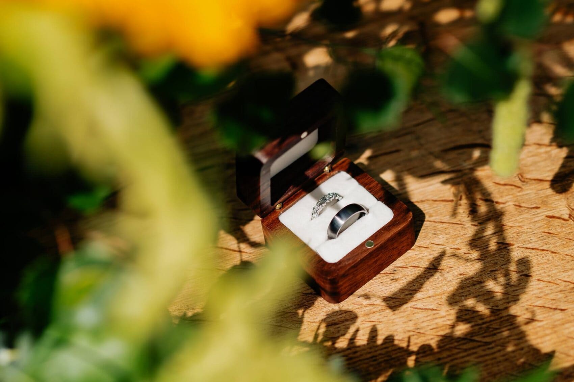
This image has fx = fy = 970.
Input: Camera distance of the dark wood box lid located at (292, 150) in centimetres?
Output: 45.0 cm
Input: How far into the scene is pixel (192, 200), counting from the camera in centimetres?
Output: 25.2 cm
Input: Which is closer: pixel (82, 309), the white fabric lining located at (321, 222)?
Output: pixel (82, 309)
Input: Camera distance of pixel (481, 270) in centimetres?
Output: 45.4 cm
Input: How far from the camera would you say pixel (357, 290) is in centimetres?
Output: 45.6 cm
Input: So how far is the white fabric lining located at (321, 222) from the dark wood box lid located at (292, 150) in centimetres?
Output: 3.6 cm
